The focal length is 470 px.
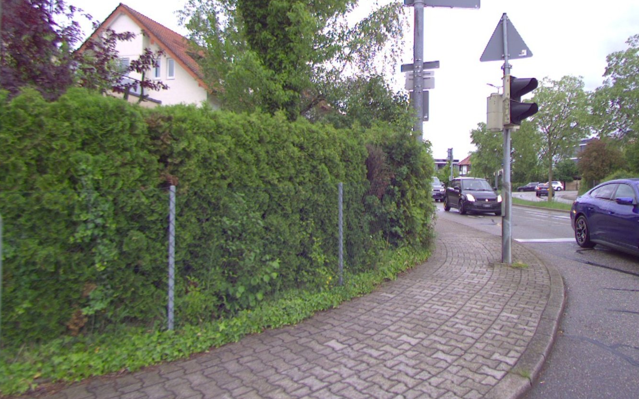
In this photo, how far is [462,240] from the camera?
32.5 ft

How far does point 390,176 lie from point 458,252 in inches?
86.8

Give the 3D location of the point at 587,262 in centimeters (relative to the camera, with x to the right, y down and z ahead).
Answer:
(460, 105, 787)

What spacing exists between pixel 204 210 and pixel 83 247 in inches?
40.7

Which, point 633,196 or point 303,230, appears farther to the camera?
point 633,196

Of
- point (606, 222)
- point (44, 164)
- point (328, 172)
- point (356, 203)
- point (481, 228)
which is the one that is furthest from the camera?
point (481, 228)

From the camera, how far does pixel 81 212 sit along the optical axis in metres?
3.72

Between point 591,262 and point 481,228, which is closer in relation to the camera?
point 591,262

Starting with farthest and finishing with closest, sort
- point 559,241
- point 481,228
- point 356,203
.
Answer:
point 481,228 → point 559,241 → point 356,203

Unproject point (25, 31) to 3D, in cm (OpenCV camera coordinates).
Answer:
(-291, -161, 486)

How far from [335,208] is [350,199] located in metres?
0.48

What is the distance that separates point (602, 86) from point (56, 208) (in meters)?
20.5

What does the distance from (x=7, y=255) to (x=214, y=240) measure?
1569 mm

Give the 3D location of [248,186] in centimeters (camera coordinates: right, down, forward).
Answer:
(-73, -13, 494)

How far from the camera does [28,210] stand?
11.8ft

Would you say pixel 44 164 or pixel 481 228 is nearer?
pixel 44 164

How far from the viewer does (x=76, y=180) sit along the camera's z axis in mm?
3812

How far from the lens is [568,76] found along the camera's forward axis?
23414mm

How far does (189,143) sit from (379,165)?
3.34 metres

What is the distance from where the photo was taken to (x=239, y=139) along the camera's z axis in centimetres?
490

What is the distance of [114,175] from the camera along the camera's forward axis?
394 cm

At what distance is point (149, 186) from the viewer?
410 centimetres

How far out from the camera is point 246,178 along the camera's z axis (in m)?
4.91
